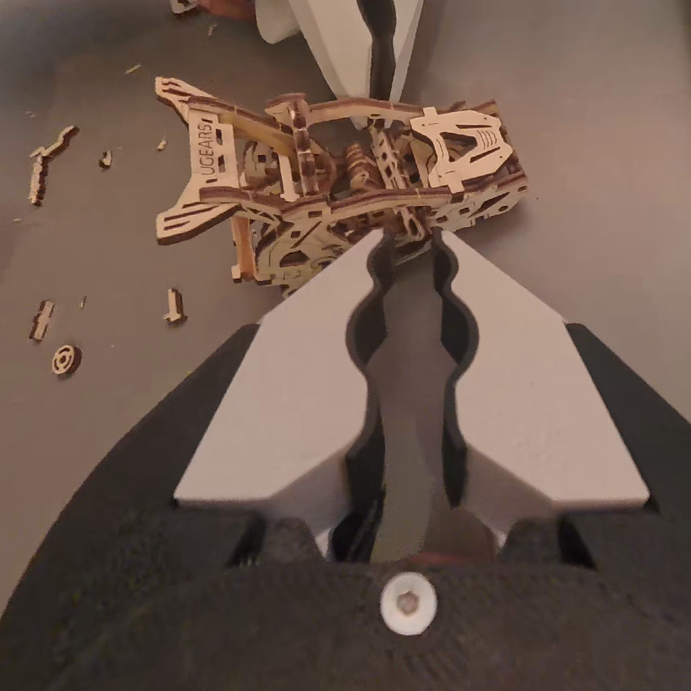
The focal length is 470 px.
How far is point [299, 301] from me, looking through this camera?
~4.0 inches
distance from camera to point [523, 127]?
~6.3 inches
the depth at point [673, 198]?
~5.2 inches
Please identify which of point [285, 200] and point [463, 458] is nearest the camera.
point [463, 458]
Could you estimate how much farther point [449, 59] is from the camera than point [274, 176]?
~1.3 inches
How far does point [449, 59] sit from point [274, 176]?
~3.9 inches
